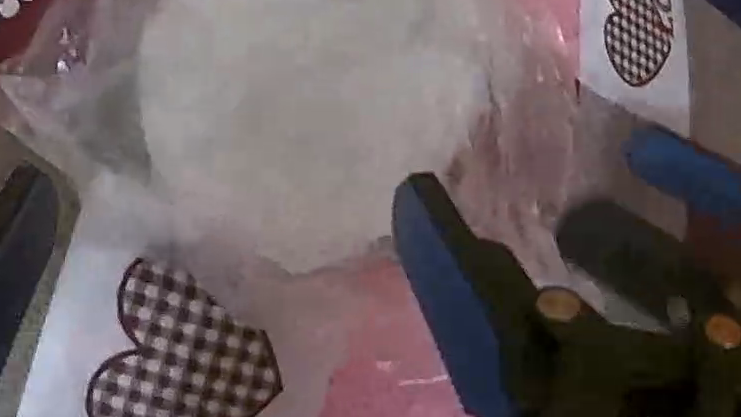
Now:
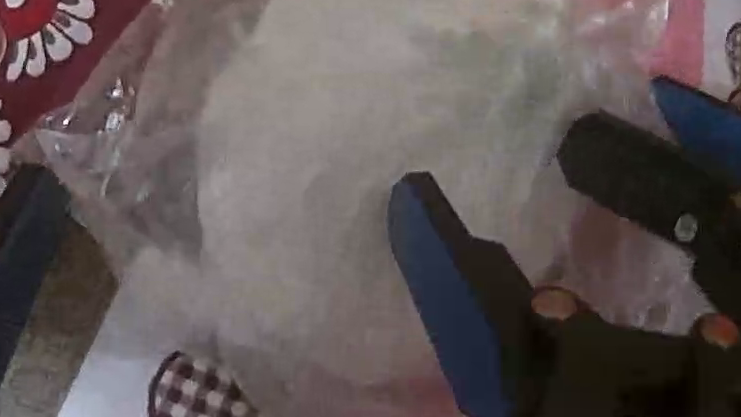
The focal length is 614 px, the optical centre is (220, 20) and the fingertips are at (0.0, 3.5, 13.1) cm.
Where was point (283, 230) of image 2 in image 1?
[215, 145]
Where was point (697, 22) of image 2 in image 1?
out of view
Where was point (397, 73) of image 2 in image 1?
[300, 5]
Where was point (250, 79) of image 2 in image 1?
[178, 21]
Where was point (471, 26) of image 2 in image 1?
out of view
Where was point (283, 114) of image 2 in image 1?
[206, 46]
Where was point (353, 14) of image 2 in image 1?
out of view
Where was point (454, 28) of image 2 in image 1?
out of view
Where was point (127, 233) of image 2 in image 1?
[85, 161]
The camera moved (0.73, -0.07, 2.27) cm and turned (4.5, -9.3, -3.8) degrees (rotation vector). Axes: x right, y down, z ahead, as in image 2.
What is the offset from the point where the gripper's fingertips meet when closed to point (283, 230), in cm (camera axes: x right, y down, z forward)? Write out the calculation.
Same point in image 1: (215, 145)
Lens distortion: too large to triangulate
Estimated depth ≈ 12.2 cm
Right of the camera ≈ 1.3 cm
Down from the camera ≈ 4.4 cm
From the fingertips = (right, down, depth) - fingertips = (1.3, 4.4, 12.2) - (0.0, 3.5, 13.1) = (1.3, 0.9, -0.9) cm
Between the fingers? yes
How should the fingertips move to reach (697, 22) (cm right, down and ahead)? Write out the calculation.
Same point in image 1: out of view, so can't triangulate
Estimated depth ≈ 16.5 cm
Right of the camera ≈ 16.5 cm
Down from the camera ≈ 0.1 cm
From the fingertips = (right, down, depth) - fingertips = (16.5, 0.1, 16.5) - (0.0, 3.5, 13.1) = (16.5, -3.4, 3.4) cm
Between the fingers? no
